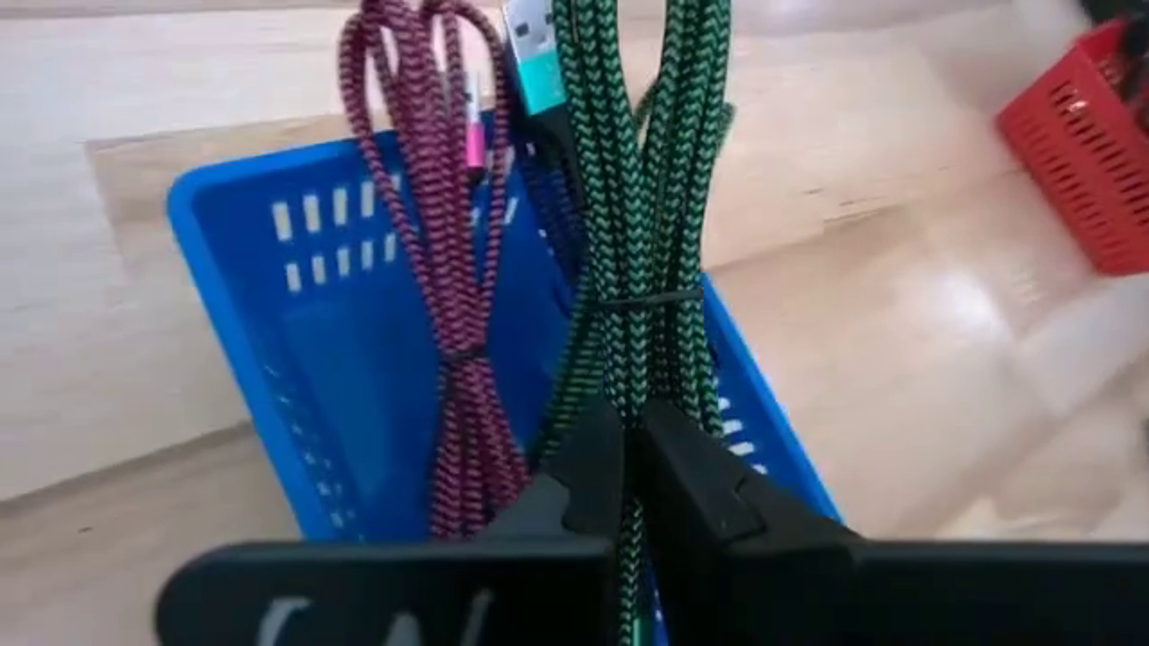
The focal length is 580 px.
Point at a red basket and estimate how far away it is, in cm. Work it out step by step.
Location: (1074, 137)
Edges: (1056, 63), (1105, 271)
Apparent size = sqrt((1105 - 1056)^2 + (271 - 63)^2) = 214 px
Actual size ≈ 13.1 cm
Depth = focal length * actual size / apparent size = 580 * 13.1 / 214 = 35.5 cm
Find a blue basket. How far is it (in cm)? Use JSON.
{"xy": [293, 250], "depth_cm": 15.1}
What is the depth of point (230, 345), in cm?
10.9
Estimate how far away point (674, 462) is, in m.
0.079
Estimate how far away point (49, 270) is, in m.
0.152
